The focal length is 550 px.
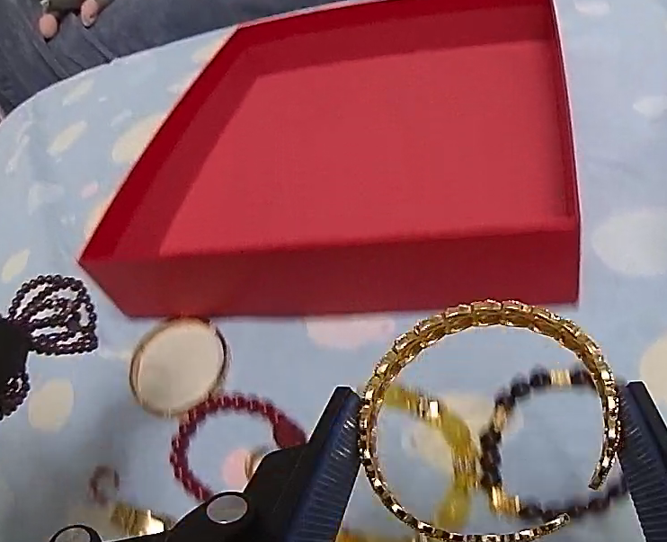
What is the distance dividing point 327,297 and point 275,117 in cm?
19.2

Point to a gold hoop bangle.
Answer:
(177, 363)

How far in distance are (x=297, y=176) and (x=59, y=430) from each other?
7.86 inches

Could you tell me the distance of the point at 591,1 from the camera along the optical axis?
0.382 m

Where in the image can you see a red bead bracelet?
(227, 439)

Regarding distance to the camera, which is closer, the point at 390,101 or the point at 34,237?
the point at 390,101

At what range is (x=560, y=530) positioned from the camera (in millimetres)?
159

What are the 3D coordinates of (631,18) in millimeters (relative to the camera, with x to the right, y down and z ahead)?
(216, -197, 349)

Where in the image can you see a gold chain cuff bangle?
(487,328)

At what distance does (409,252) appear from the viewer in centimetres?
20.5

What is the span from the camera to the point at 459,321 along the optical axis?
129 mm

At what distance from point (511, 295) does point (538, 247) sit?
0.030 m

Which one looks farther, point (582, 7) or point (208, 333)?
point (582, 7)

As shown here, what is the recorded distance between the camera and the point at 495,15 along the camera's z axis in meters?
0.347

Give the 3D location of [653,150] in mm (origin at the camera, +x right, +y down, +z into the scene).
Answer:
(165, -65, 252)

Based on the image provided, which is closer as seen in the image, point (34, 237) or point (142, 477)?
point (142, 477)

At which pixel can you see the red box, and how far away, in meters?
(353, 144), 0.334 meters

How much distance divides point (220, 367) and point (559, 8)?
0.364 m

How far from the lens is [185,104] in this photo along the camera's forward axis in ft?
1.150

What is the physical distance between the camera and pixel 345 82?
1.268 ft

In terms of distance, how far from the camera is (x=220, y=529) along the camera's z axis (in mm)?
72
